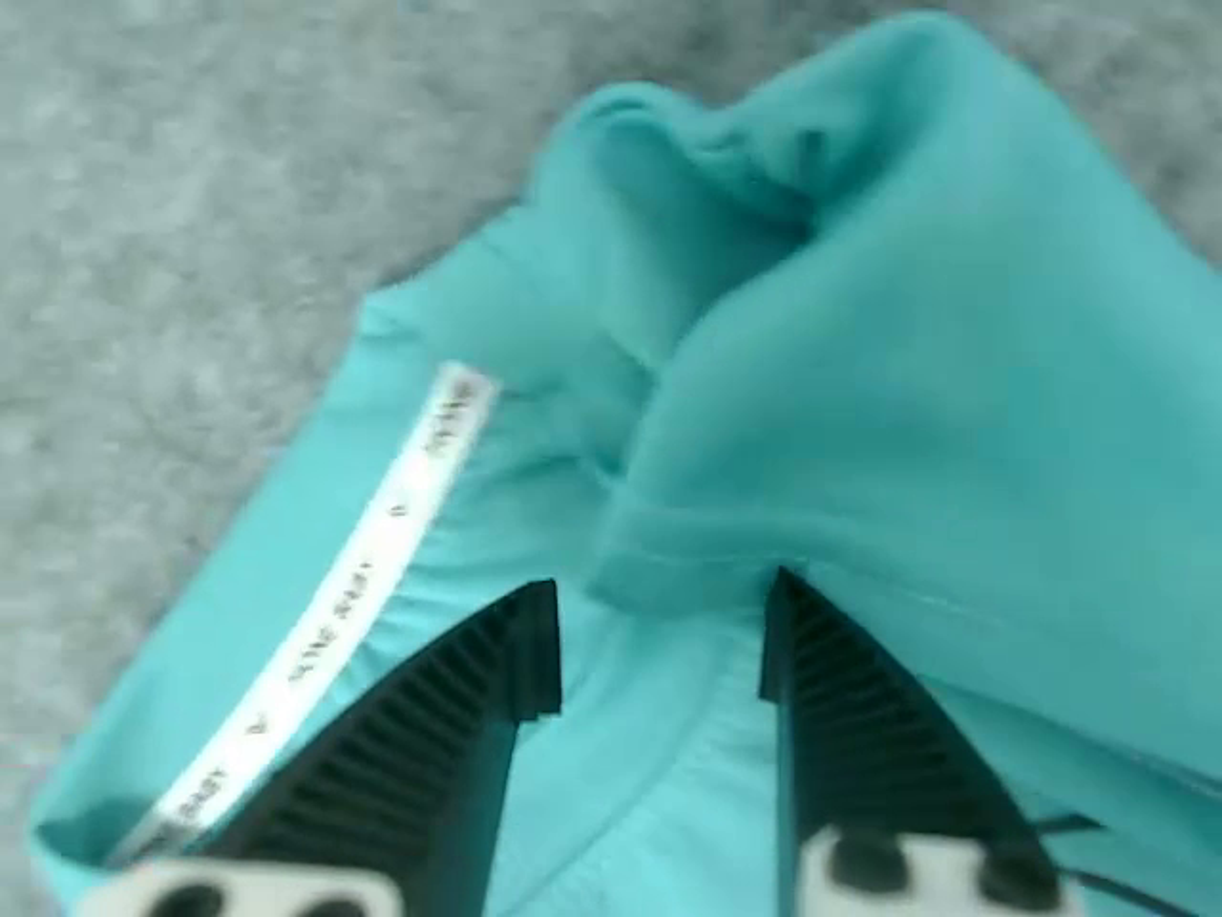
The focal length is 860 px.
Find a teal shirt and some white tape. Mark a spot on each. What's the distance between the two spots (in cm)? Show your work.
Teal shirt: at (917, 344), depth: about 11.4 cm
White tape: at (363, 574), depth: about 14.6 cm
Gap across the image: about 8.9 cm
Depth gap = 14.6 - 11.4 = 3.2 cm
Total distance = sqrt(gap across the image^2 + depth gap^2) = sqrt(8.9^2 + 3.2^2) = 9.5 cm
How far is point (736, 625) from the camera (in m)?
0.129
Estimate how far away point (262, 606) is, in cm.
15.0
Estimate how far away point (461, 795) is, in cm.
9.0
